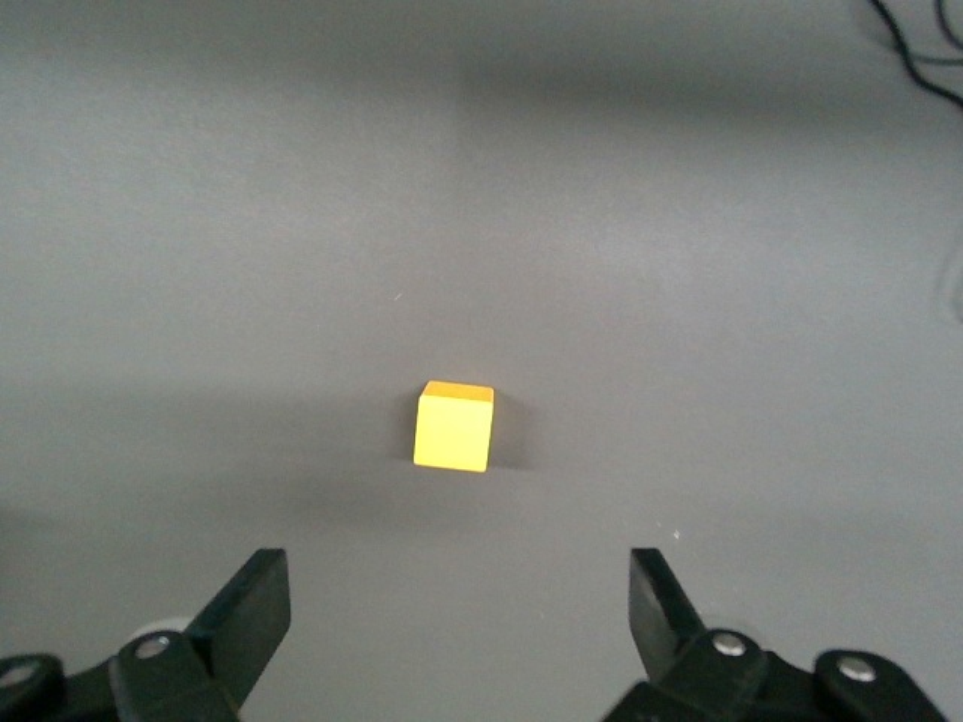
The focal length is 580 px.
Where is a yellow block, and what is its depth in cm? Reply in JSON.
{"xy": [453, 432], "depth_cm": 40.1}
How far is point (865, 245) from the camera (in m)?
0.428
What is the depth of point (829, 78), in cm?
41.0
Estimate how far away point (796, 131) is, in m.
0.416
